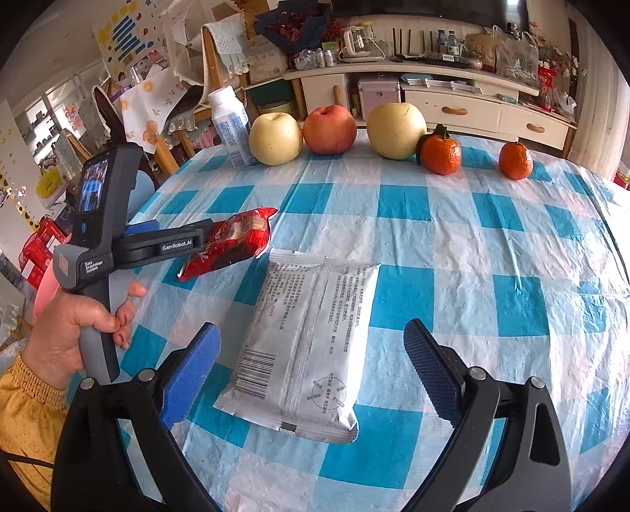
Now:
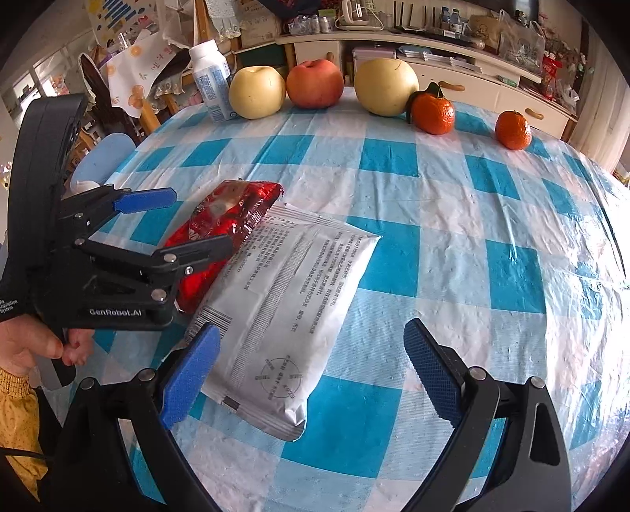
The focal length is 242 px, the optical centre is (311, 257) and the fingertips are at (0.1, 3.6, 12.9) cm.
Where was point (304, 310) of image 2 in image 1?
[335, 335]
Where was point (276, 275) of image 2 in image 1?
[304, 313]
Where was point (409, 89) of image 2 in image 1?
[418, 133]
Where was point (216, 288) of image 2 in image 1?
[252, 332]
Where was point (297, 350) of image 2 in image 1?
[337, 367]
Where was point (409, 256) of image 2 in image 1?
[425, 296]
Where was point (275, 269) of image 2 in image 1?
[303, 308]
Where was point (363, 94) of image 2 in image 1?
[375, 139]
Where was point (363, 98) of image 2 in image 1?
[375, 142]
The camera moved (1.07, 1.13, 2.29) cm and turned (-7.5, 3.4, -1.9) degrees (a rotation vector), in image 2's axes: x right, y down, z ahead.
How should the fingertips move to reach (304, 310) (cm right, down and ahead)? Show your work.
Match in image 1: (335, 335)
Lens distortion: too large to triangulate
Depth: about 12.4 cm
Right of the camera = (x - centre x) * depth / focal length = (304 - 311) * 12.4 / 242 = -0.4 cm
Down from the camera = (y - centre y) * depth / focal length = (310 - 257) * 12.4 / 242 = 2.7 cm
Offset = (right, down, depth) - fingertips = (-0.4, 2.7, 12.4) - (0.1, 3.6, 12.9) = (-0.5, -0.9, -0.5) cm
Between the fingers? yes
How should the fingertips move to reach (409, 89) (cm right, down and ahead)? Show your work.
Match in image 1: (418, 133)
Lens distortion: too large to triangulate
Depth: about 20.9 cm
Right of the camera: about 11.1 cm
Down from the camera: about -19.0 cm
Offset = (right, down, depth) - fingertips = (11.1, -19.0, 20.9) - (0.1, 3.6, 12.9) = (11.0, -22.6, 8.0) cm
Between the fingers? no
